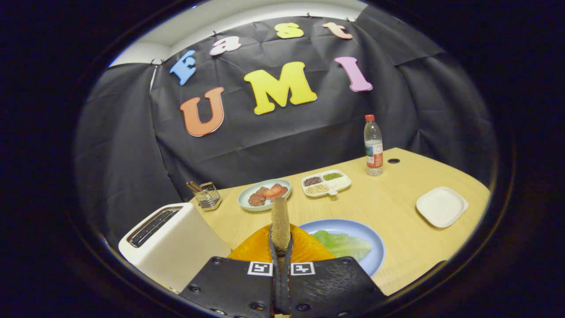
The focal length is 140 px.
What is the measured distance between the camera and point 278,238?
0.319 feet

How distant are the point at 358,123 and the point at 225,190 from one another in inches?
34.41

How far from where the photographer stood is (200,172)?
79.7 cm

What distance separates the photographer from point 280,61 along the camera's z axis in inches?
25.16

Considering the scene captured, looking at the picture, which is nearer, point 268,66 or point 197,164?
point 268,66

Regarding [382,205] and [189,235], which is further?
[382,205]

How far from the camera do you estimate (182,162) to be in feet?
2.51

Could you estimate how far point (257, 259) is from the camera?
0.230ft

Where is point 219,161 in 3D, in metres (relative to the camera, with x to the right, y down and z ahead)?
(-0.406, -0.002, 0.789)

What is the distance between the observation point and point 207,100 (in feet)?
2.29

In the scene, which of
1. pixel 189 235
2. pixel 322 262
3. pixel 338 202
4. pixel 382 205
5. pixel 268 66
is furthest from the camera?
pixel 268 66

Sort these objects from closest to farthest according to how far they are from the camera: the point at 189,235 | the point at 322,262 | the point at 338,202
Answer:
the point at 322,262, the point at 189,235, the point at 338,202

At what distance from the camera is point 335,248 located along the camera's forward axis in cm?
17.5

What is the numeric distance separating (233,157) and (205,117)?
344mm

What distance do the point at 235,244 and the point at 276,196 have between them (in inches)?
9.65

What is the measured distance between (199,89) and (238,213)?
0.86m

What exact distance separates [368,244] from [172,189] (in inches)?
42.86

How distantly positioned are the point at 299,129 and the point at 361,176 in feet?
1.42

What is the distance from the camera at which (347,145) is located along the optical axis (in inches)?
30.47

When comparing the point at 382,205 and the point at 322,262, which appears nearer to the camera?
the point at 322,262

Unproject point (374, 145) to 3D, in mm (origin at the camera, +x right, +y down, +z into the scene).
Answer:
(289, -60, 402)

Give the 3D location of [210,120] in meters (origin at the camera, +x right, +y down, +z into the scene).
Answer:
(-0.454, -0.284, 0.730)

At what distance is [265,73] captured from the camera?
0.67 m
